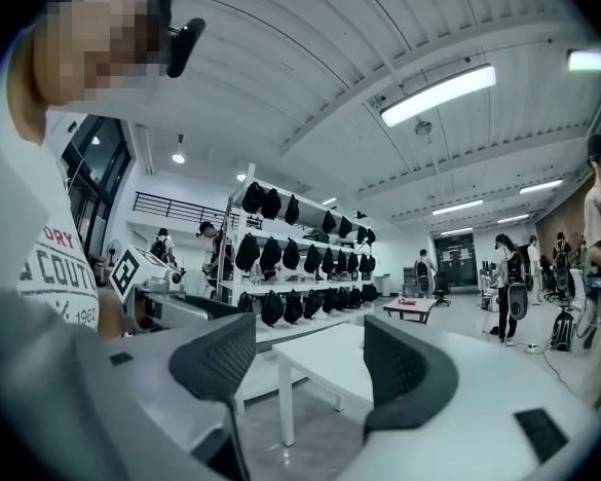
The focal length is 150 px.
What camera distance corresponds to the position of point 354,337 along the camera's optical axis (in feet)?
2.536

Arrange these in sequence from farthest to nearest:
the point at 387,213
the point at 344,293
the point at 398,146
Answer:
the point at 387,213, the point at 398,146, the point at 344,293

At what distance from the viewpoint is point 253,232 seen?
1108mm

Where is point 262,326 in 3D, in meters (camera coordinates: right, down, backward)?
(-0.321, 0.715, -1.189)

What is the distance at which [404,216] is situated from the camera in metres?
4.053

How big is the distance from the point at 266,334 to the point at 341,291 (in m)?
0.890

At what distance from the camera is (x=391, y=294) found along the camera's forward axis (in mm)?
4819

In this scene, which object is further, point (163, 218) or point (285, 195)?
point (163, 218)

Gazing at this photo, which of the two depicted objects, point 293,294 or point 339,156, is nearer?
point 293,294

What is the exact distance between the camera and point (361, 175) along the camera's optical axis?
2.593 m

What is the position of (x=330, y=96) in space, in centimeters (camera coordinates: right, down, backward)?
(29.4, -151.1, -124.7)

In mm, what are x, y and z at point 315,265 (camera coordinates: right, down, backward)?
(136, 225, -1360)

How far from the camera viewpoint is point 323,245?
1550 millimetres

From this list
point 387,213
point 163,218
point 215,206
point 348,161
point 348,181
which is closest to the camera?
point 348,161

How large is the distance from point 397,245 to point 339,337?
5319mm

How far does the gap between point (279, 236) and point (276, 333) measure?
0.762 m

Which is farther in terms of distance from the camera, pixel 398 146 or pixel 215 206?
pixel 215 206

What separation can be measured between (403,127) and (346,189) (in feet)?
5.423

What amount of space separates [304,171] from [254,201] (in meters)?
1.791

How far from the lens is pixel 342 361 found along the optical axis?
0.541 m

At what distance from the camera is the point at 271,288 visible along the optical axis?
44.74 inches

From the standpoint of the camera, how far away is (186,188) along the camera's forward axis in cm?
548.4

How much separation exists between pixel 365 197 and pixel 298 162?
5.121 feet
